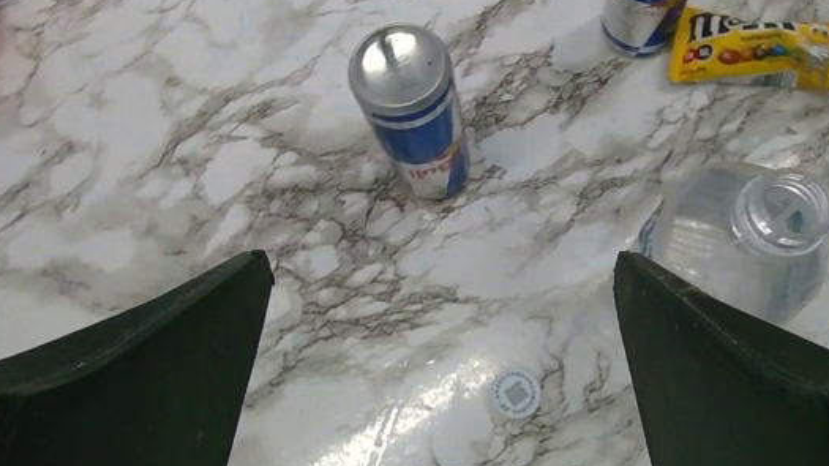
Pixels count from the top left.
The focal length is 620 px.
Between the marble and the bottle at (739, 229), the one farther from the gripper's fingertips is the marble.
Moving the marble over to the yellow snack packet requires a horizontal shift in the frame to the right.
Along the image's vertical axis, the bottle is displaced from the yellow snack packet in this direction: down.
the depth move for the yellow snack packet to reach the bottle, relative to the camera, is closer
